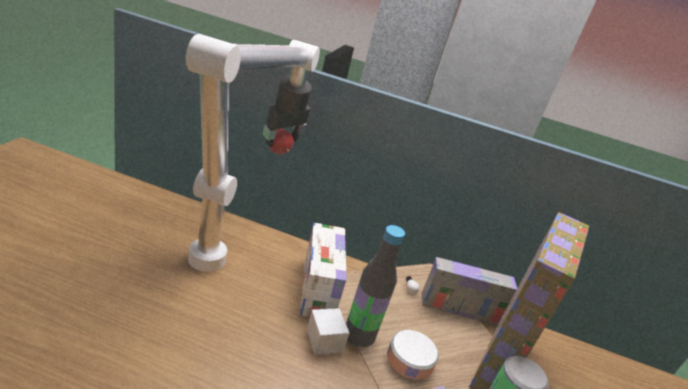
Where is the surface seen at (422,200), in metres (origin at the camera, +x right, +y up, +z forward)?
(0.220, -0.017, 1.342)

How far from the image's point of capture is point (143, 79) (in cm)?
141.6

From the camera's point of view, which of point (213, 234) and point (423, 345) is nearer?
point (423, 345)

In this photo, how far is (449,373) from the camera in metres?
0.834

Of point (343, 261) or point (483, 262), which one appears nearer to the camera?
point (343, 261)

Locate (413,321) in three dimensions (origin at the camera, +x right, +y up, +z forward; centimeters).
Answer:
(13.4, -24.6, 92.6)

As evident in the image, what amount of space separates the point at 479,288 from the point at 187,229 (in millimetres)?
611

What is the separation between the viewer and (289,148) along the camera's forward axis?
1.210 m

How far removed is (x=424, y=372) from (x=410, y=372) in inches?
0.92

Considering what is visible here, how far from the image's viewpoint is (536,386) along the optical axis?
688mm

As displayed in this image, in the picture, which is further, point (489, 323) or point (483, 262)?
point (483, 262)

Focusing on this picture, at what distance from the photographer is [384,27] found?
221.0 centimetres

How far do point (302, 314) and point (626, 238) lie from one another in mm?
889

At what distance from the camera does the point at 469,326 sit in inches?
37.47

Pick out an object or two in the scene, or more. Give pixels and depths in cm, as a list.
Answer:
- box (324, 269): 84.5 cm
- can (412, 355): 80.2 cm
- bottle (375, 291): 77.6 cm

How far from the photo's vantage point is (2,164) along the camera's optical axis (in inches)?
41.62

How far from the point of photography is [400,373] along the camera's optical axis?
0.799 m

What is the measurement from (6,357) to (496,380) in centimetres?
71.1
